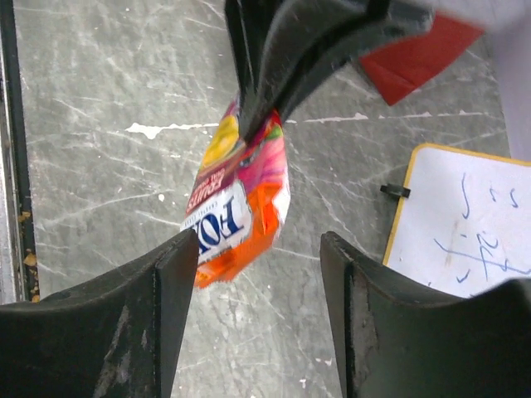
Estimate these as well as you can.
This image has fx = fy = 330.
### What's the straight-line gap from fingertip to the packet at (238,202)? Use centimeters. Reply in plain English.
Straight-line range from the fingertips to the packet at (238,202): 2.8 cm.

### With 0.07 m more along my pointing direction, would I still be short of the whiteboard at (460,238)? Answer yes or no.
yes

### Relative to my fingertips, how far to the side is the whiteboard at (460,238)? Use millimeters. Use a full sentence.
To line the gripper up with the whiteboard at (460,238), it needs to move 246 mm to the right.

